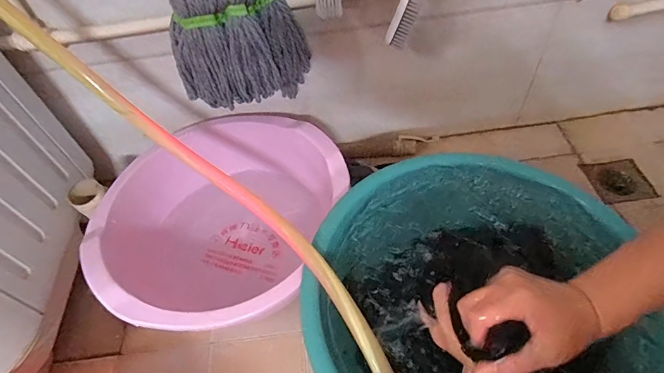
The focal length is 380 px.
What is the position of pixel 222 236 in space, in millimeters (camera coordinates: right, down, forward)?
(-207, 94, 727)

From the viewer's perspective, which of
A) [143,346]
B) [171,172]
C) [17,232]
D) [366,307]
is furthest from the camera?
[171,172]

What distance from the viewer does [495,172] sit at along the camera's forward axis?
0.568 metres

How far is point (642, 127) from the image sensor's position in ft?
2.768

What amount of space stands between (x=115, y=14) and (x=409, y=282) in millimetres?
594

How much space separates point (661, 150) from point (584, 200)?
0.447 meters

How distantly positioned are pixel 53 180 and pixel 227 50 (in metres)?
0.356

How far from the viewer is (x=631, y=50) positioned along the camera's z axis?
2.539 ft

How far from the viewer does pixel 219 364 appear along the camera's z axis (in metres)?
0.602

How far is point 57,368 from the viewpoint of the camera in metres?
0.608

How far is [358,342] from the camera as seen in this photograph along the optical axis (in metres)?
0.438

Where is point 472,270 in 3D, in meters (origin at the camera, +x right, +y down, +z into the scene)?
(0.181, 0.109, 0.494)

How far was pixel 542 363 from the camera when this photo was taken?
0.297 metres

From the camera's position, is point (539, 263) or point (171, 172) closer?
point (539, 263)

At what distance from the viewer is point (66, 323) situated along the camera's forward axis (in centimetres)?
65.2

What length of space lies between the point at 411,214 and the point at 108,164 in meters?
0.643

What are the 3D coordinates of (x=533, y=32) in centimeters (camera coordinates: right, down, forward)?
(37.8, -28.9, 71.8)

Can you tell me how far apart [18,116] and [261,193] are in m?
0.410

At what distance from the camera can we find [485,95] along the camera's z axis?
0.818m

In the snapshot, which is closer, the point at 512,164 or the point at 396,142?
the point at 512,164

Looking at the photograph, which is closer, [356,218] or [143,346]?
[356,218]

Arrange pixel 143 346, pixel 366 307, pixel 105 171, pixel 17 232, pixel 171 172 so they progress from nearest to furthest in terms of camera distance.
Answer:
pixel 366 307, pixel 17 232, pixel 143 346, pixel 171 172, pixel 105 171

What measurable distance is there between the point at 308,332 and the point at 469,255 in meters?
0.232
